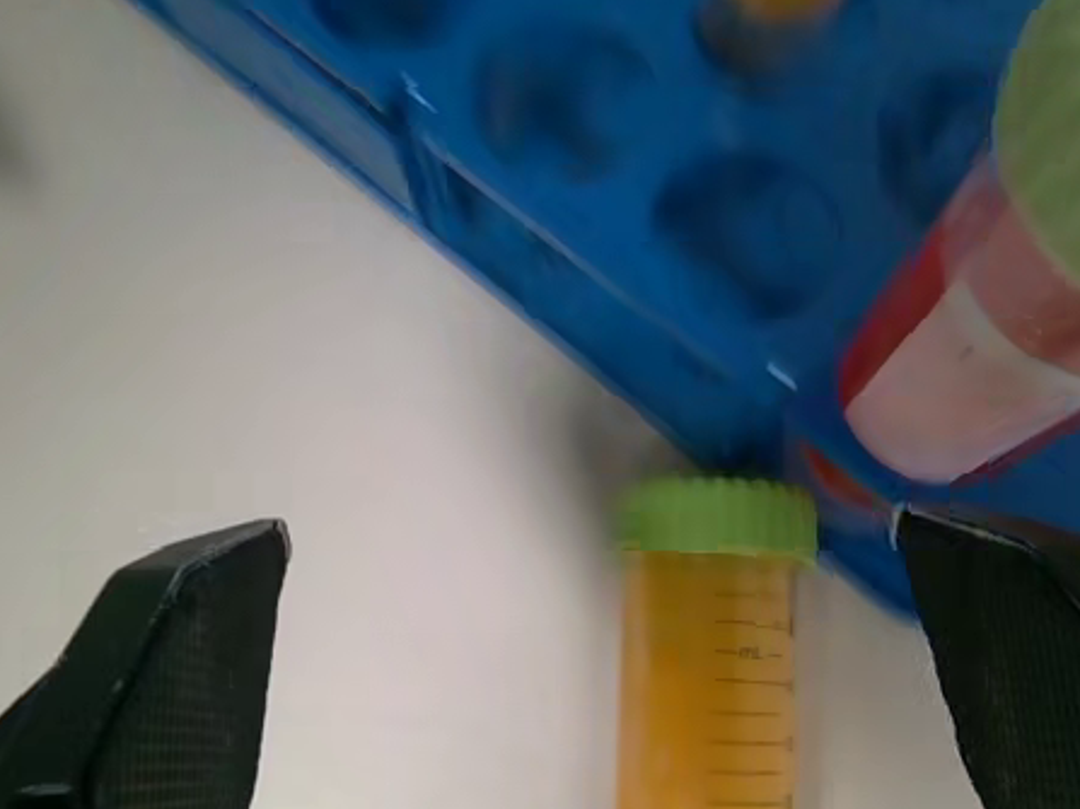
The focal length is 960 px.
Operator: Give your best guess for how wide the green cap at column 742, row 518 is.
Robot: Around 1.2 cm, I'd say.
